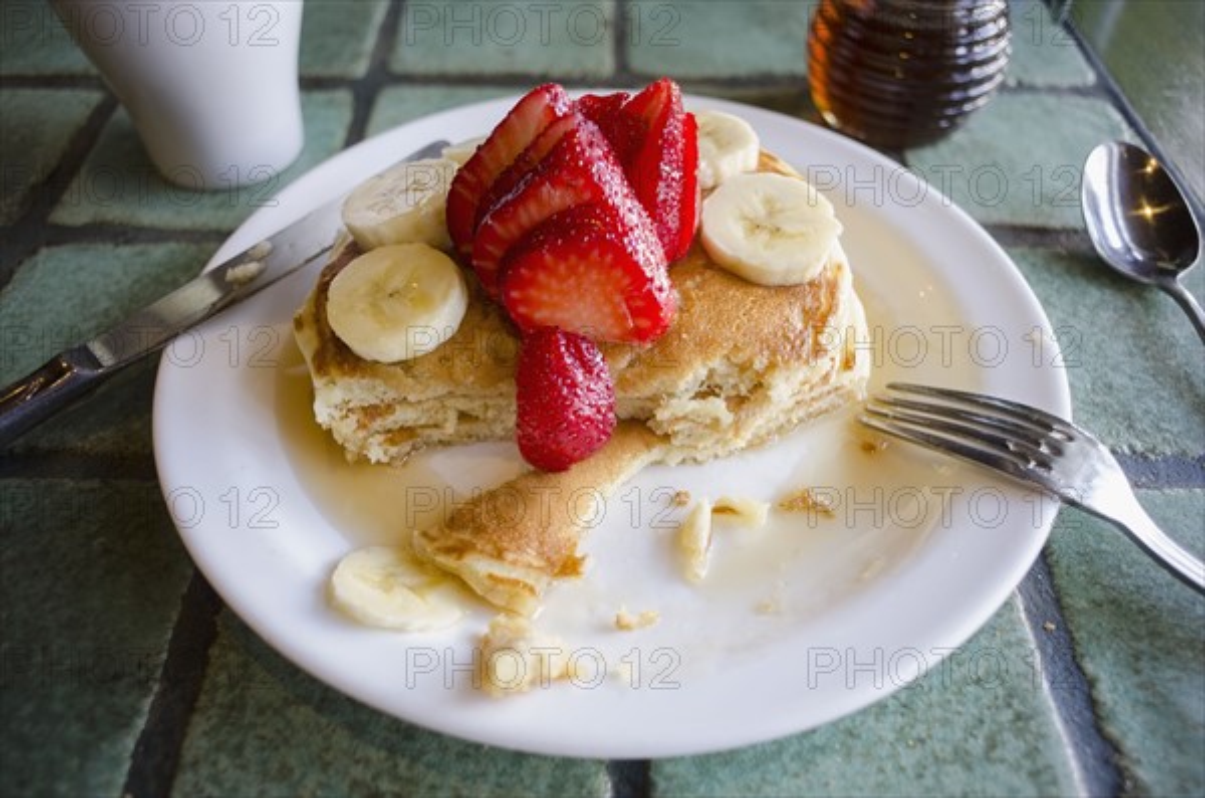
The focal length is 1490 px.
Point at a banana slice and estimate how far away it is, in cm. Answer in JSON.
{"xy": [770, 228], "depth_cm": 43.9}
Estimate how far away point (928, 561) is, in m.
0.39
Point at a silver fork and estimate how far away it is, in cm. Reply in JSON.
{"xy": [1029, 459], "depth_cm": 39.9}
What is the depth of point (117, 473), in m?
0.43
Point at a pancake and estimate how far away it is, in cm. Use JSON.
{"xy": [655, 390], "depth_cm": 42.8}
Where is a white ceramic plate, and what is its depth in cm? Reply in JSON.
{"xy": [758, 589], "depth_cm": 39.9}
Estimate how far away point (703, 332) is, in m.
0.43
